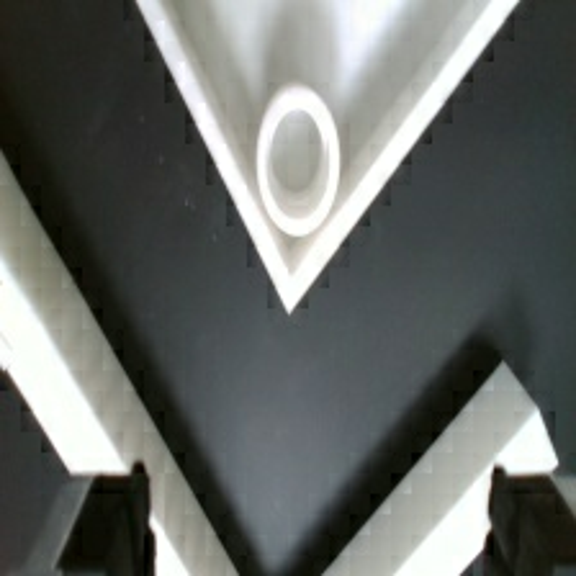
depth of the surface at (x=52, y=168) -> Roughly 7.1 inches
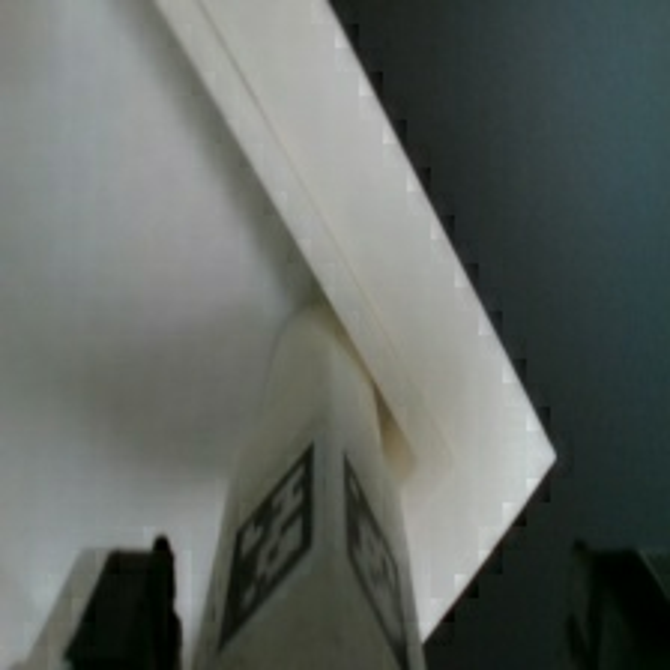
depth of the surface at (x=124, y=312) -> Roughly 5.5 inches
